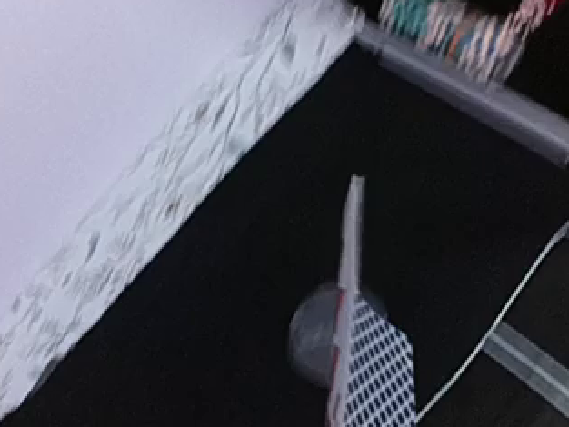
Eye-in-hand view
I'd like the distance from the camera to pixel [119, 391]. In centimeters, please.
43.1 cm
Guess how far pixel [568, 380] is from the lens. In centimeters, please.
28.7 cm
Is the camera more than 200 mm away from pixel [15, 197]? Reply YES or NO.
YES
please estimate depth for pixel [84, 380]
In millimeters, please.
454 mm
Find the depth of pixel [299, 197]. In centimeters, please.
43.2 cm
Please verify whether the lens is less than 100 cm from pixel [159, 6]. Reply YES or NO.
YES
